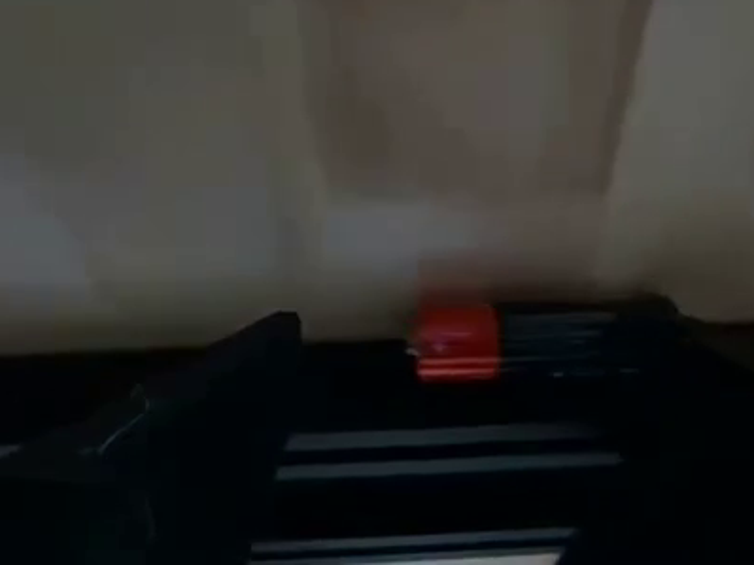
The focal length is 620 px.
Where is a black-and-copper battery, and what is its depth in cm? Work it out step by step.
Position in the image: (482, 341)
Edge pixels: (544, 303), (547, 377)
Apparent size = √((547 - 544)² + (377 - 303)²) = 74 px
Real size ≈ 1.4 cm
Depth = focal length × real size / apparent size = 620 × 1.4 / 74 = 11.7 cm
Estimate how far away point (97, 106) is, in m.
0.09
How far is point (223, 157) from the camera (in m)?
0.10
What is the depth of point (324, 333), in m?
0.13
